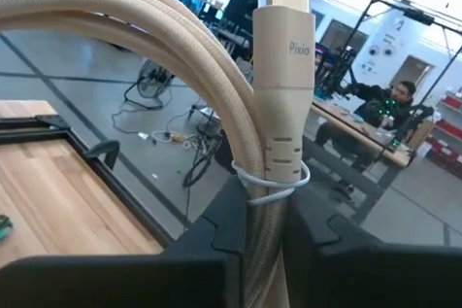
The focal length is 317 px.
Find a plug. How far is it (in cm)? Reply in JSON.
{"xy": [280, 75], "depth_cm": 9.2}
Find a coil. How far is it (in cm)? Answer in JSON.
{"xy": [125, 1], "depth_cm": 8.4}
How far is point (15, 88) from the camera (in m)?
2.647
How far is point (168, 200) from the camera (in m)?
2.179
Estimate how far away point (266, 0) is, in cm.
8.9
